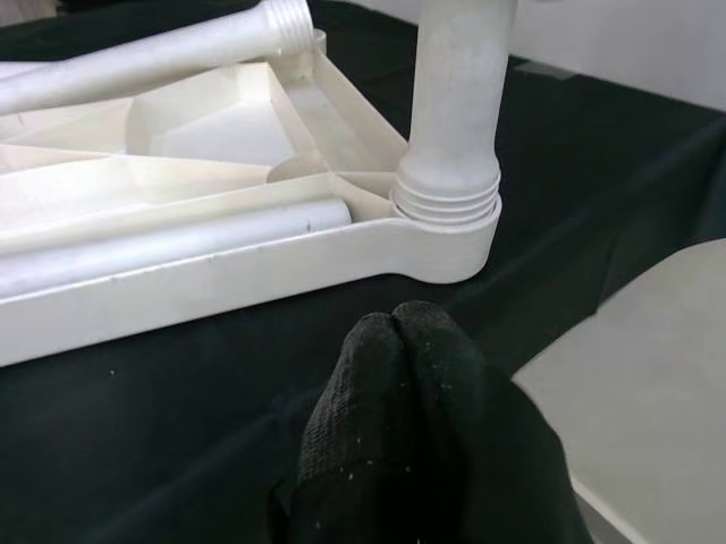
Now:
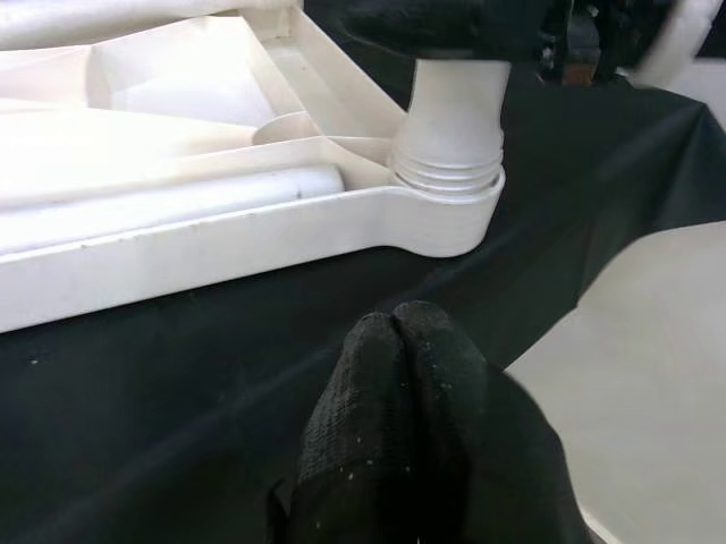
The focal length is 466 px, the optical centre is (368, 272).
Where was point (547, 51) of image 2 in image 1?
moved
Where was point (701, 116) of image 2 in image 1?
out of view
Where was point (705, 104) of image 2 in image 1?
out of view
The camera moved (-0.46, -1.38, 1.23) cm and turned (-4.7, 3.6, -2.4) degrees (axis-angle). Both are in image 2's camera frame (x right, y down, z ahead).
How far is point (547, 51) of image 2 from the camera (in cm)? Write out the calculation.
In image 1: it moved, so can't triangulate
Depth by eye ≈ 15.4 cm
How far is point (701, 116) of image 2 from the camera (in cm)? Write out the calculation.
In image 1: out of view, so can't triangulate
Depth by eye ≈ 39.9 cm
